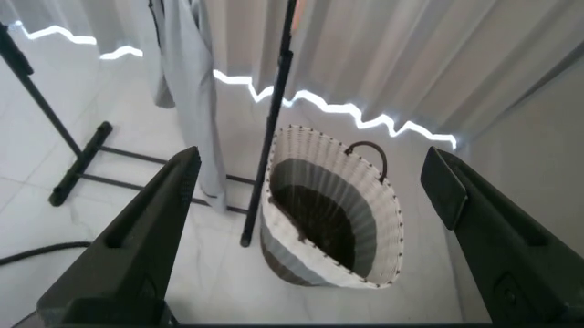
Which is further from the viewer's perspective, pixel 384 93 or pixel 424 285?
pixel 384 93

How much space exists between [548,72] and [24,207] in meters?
2.140

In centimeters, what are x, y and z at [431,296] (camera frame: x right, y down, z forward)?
(56.6, 53.0, 117.0)

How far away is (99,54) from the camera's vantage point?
1512mm

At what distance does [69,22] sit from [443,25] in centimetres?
177.4

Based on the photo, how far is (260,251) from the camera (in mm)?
1146

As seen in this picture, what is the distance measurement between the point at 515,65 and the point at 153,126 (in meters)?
1.655

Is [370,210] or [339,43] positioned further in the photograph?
[339,43]

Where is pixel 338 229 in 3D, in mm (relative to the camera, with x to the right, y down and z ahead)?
(183, 246, 1121)

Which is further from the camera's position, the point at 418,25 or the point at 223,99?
the point at 223,99

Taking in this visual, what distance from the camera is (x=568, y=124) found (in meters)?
0.987

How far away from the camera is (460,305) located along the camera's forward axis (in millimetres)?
1166

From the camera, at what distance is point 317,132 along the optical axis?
930 millimetres

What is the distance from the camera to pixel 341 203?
1100 mm

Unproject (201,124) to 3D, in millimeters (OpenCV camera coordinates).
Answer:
(-191, -86, 638)

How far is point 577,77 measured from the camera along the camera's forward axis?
1.001m

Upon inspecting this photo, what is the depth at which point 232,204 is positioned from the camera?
1221mm

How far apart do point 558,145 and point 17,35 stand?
95.04 inches

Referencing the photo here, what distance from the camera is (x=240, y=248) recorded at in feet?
3.733

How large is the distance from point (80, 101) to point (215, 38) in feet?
2.271

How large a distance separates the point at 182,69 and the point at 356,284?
0.650 m

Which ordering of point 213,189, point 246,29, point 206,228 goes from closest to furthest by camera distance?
point 213,189, point 206,228, point 246,29

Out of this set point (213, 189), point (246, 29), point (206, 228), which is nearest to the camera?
point (213, 189)
